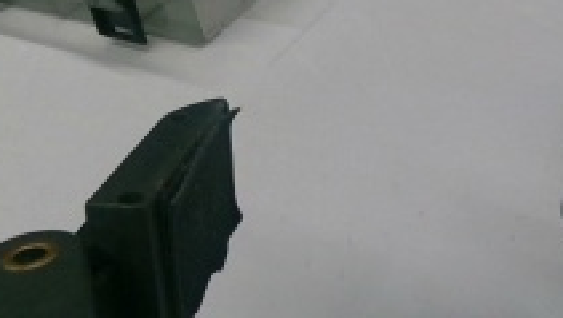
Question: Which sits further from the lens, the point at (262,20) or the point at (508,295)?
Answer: point at (262,20)

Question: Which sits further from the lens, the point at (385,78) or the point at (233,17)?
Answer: point at (233,17)

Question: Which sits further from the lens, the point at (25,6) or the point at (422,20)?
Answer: point at (25,6)

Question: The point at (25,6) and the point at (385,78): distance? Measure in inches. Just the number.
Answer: 8.1

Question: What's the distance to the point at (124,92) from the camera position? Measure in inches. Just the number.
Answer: 9.6

